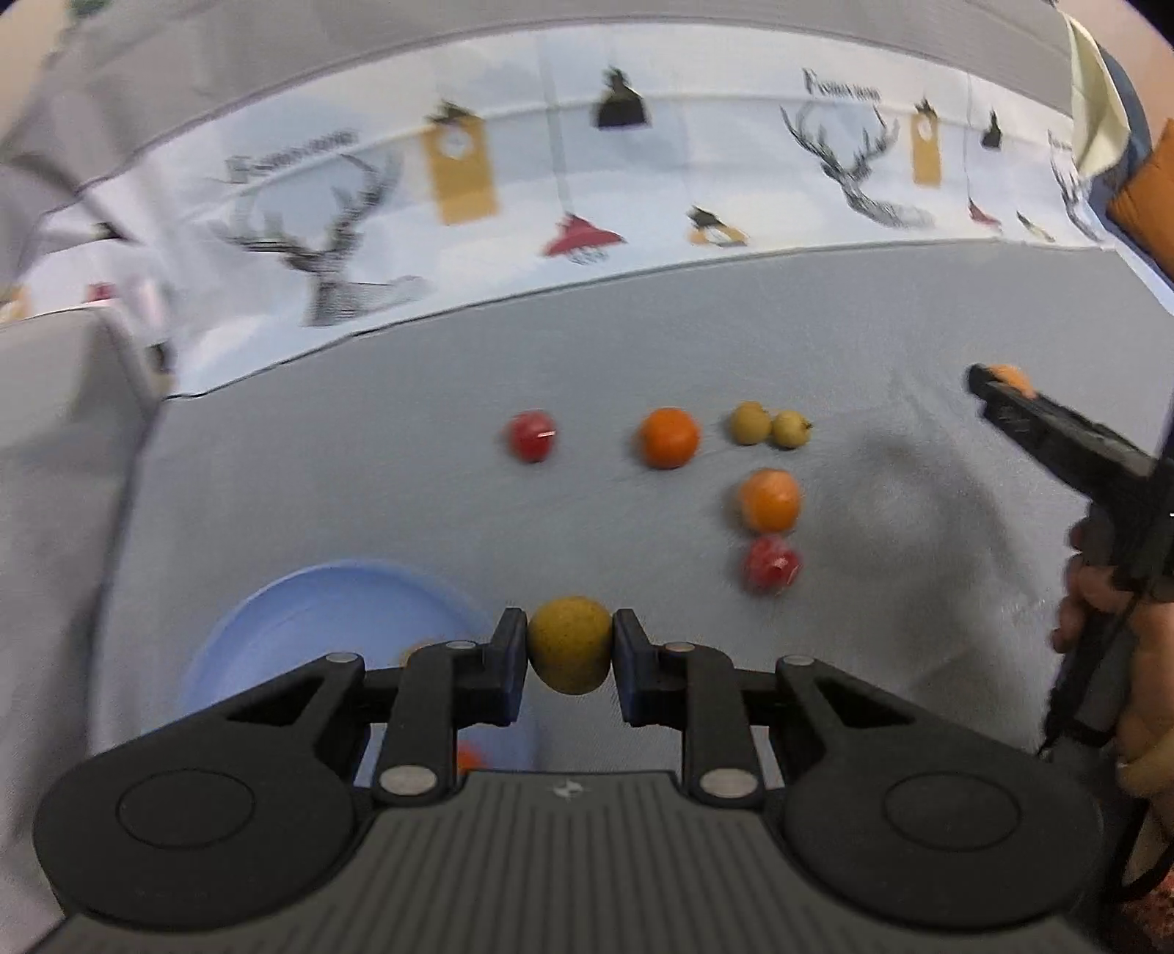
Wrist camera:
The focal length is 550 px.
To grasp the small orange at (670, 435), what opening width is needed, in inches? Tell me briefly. The width of the small orange at (670, 435) is 1.5 inches.
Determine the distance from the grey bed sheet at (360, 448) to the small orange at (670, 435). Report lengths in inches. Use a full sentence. The distance from the grey bed sheet at (360, 448) to the small orange at (670, 435) is 8.4 inches.
